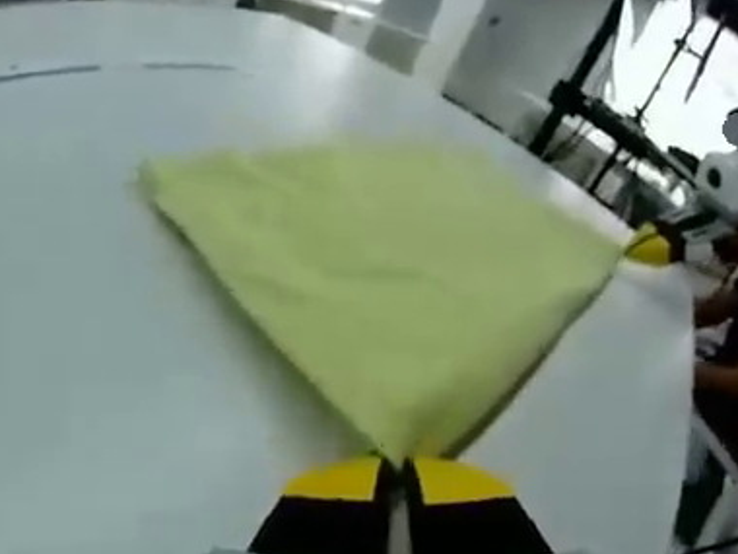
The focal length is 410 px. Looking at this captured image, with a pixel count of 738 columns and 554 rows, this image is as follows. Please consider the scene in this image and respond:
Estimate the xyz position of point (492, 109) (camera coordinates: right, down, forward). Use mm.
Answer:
(1397, -1938, 4336)

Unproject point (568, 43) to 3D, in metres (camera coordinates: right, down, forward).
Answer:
(2.088, -2.530, 3.539)

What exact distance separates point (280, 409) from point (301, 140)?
0.242 meters

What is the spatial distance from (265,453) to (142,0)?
7.869ft

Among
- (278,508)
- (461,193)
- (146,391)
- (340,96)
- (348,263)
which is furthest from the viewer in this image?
(340,96)

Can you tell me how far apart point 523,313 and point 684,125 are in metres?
4.267

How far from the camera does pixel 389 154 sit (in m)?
0.337

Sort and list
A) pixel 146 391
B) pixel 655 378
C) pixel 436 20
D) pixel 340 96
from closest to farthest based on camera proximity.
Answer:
pixel 146 391, pixel 655 378, pixel 340 96, pixel 436 20

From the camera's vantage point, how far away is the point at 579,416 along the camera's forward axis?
0.187 m

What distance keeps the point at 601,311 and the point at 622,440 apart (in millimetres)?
131

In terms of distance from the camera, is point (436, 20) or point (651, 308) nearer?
point (651, 308)

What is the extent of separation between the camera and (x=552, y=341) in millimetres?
230

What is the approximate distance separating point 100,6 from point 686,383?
3.526 feet

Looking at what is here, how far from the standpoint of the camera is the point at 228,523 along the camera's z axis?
0.324 ft

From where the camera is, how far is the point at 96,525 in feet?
0.267

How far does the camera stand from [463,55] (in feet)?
14.183

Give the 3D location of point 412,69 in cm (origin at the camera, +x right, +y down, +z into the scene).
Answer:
(40.5, -205.8, 370.1)

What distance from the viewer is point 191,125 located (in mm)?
277

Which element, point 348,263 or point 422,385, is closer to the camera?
point 422,385

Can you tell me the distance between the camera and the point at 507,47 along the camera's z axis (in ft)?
13.020

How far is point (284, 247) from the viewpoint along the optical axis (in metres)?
0.192

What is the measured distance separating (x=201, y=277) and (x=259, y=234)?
0.124 feet

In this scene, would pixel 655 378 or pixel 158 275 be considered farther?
pixel 655 378
